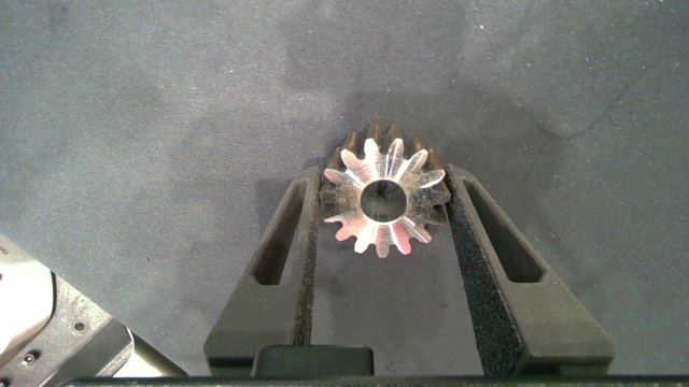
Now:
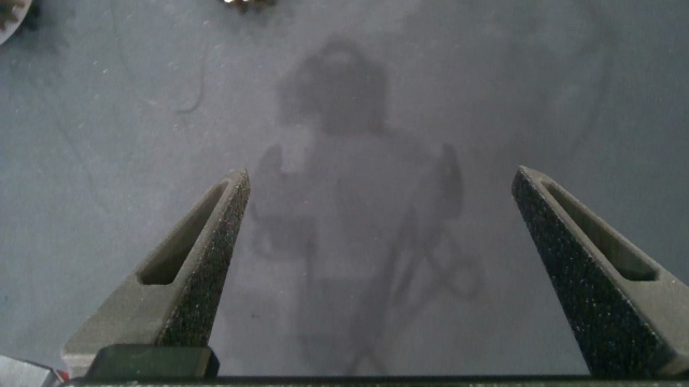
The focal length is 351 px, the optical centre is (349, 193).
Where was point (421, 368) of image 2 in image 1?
out of view
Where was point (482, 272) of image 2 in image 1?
out of view
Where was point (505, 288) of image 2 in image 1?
out of view
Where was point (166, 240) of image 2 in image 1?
on the gripper
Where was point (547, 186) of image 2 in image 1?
on the gripper
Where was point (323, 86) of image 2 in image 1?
out of view
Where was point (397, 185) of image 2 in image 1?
out of view
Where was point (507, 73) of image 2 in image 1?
out of view
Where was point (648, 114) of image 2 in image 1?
out of view
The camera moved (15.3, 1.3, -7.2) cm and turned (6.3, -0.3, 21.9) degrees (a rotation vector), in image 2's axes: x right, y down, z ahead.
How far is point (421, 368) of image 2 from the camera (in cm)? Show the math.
Same point in image 1: out of view, so can't triangulate
Depth ≈ 26.1 cm
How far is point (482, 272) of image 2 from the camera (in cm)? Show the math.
Same point in image 1: out of view, so can't triangulate
Depth ≈ 23.6 cm
